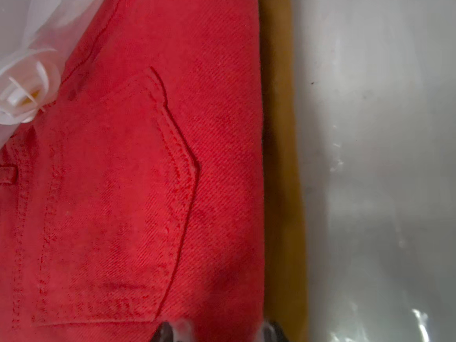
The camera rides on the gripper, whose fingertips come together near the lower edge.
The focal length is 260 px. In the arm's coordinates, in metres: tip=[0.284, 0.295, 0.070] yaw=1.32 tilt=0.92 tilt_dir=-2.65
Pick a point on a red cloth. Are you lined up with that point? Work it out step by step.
Red cloth: at (123, 198)
Spot straight below the gripper: (229, 328)
Offset right in the picture: about -0.063 m
Offset up in the picture: about 0.050 m
Picture right, in the arm's axes = (cos(yaw), sin(yaw)) = (cos(1.32), sin(1.32)) = (0.248, 0.969)
Picture up, in the arm's axes = (-sin(yaw), cos(yaw)) = (-0.969, 0.248)
Move = offset right * picture right + offset up * picture up = -0.063 * (0.248, 0.969) + 0.050 * (-0.969, 0.248) = (-0.064, -0.049) m
Target = tip + move = (0.284, 0.295) + (-0.064, -0.049) = (0.220, 0.246) m
Distance to move = sqrt((-0.064)^2 + (-0.049)^2) = 0.081 m
Lined up (within 0.02 m)? 0.081 >= 0.02, so no
